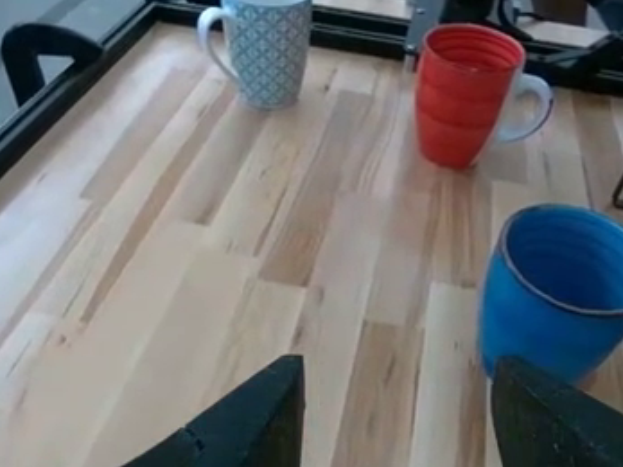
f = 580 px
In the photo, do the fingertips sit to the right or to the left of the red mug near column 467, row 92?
left
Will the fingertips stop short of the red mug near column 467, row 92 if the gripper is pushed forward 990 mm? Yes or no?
no
